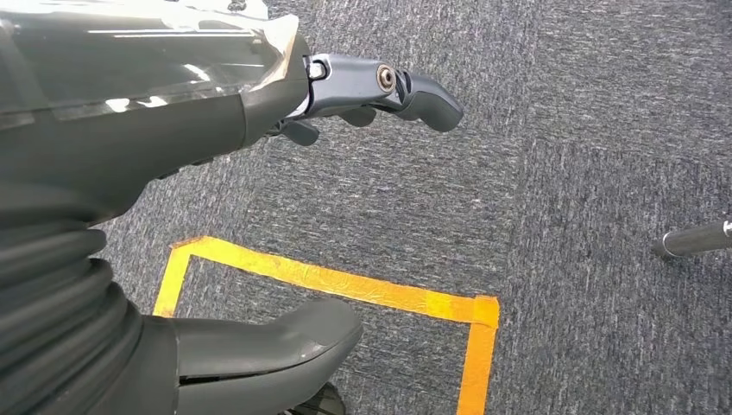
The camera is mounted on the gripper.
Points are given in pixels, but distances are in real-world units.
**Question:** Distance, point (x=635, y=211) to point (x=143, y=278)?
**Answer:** 87.7 centimetres

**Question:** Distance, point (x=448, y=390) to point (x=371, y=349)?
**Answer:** 14.1 centimetres

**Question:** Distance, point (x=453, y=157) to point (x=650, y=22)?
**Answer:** 44.4 centimetres

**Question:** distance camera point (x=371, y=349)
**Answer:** 63.0 centimetres

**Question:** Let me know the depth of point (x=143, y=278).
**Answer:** 67.0 centimetres

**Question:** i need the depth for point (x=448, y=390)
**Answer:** 60.9 centimetres

